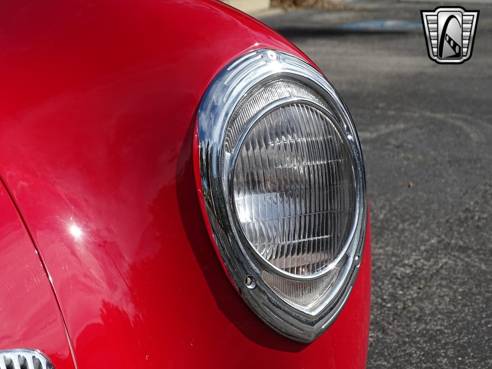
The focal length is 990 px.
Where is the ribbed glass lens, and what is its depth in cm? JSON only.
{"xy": [296, 189], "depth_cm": 97.6}
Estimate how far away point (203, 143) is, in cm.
90.8
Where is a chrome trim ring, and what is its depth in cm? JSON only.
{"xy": [223, 195], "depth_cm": 91.1}
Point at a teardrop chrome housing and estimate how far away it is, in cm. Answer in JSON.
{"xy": [276, 195], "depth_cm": 96.1}
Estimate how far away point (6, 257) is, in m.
0.837
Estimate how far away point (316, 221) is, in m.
0.992
